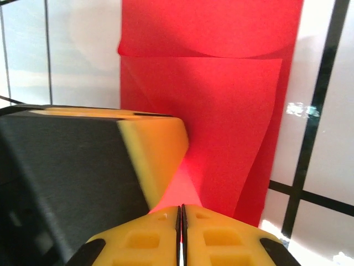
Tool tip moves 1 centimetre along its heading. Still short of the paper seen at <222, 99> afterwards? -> yes
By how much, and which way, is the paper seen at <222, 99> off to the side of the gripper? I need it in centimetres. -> right: 1.8
